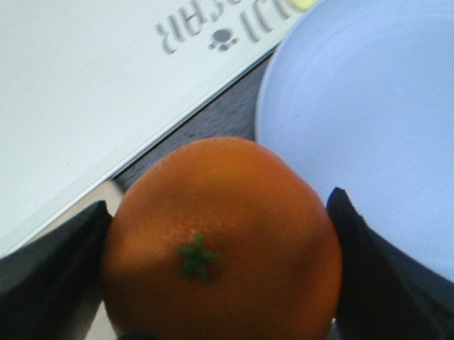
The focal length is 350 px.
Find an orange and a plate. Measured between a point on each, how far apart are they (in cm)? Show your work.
Orange: at (221, 205), depth ≈ 8.7 cm
Plate: at (355, 105), depth ≈ 23.2 cm
Gap across the image ≈ 9.7 cm
Depth gap = 23.2 − 8.7 = 14.5 cm
Straight-line distance = √(gap across the image² + depth gap²) = √(9.7² + 14.5²) = 17.4 cm
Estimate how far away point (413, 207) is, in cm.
20.6
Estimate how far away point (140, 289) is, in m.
0.084
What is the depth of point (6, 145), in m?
0.246
